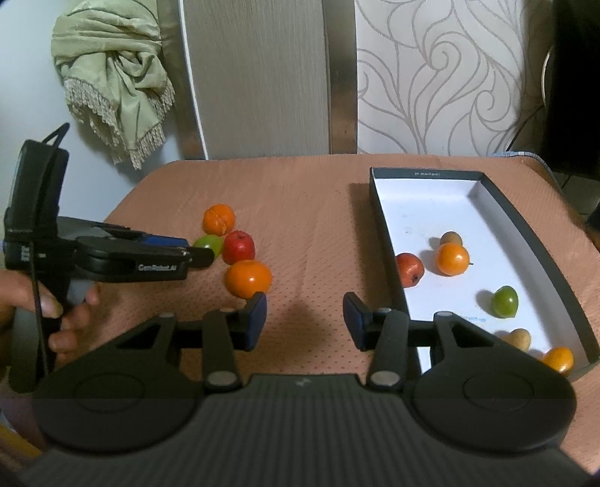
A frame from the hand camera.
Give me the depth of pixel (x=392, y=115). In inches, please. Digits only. 21.9
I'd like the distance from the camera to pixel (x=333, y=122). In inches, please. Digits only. 20.5
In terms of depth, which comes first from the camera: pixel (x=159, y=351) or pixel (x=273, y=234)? pixel (x=159, y=351)
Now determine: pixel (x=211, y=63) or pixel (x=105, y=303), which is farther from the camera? pixel (x=211, y=63)
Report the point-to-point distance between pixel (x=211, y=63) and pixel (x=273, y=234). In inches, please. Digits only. 15.9
